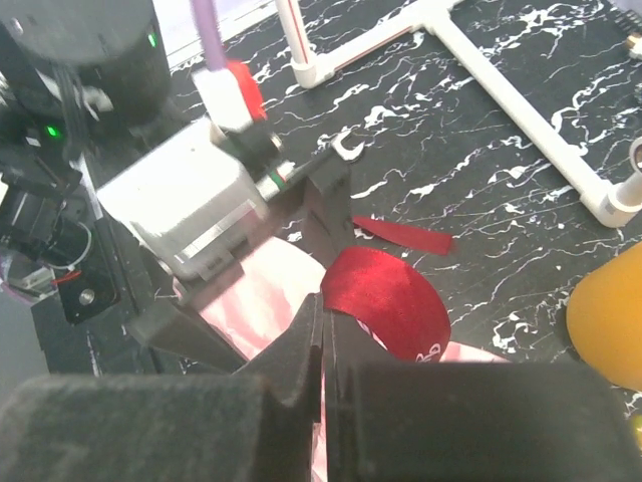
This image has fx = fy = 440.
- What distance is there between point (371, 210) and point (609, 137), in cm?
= 29.0
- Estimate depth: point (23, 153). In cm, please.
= 24.0
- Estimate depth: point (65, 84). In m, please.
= 0.176
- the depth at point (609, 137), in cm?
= 49.8
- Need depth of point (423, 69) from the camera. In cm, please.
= 58.1
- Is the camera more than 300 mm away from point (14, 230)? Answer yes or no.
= yes
